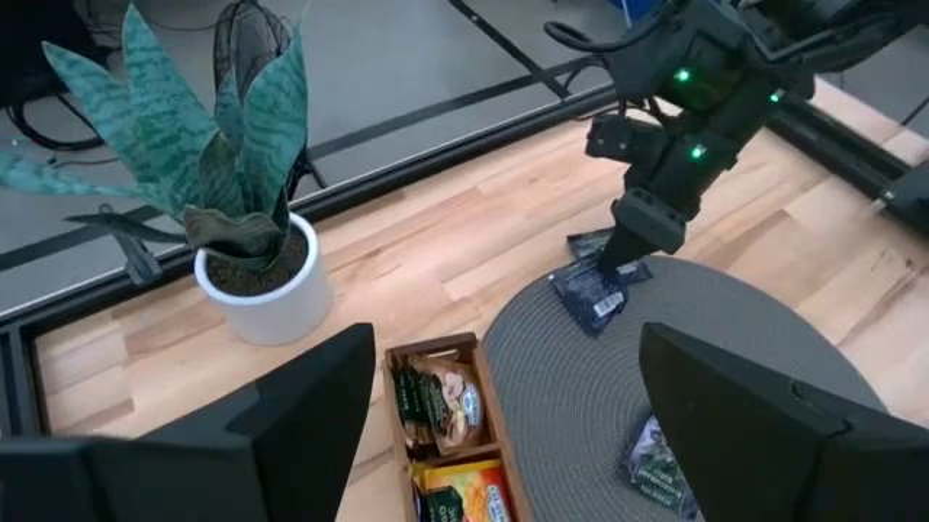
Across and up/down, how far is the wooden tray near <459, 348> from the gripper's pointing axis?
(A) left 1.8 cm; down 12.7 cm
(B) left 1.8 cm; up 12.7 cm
(A) left 1.8 cm; down 12.7 cm

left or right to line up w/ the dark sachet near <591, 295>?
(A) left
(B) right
(B) right

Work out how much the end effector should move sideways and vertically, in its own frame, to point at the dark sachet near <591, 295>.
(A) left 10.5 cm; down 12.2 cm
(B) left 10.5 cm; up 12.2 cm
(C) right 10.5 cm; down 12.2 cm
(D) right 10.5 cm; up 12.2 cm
(C) right 10.5 cm; down 12.2 cm

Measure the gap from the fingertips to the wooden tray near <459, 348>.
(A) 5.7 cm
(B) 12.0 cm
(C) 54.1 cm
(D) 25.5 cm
(D) 25.5 cm

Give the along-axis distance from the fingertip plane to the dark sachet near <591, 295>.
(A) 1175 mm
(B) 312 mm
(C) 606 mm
(B) 312 mm

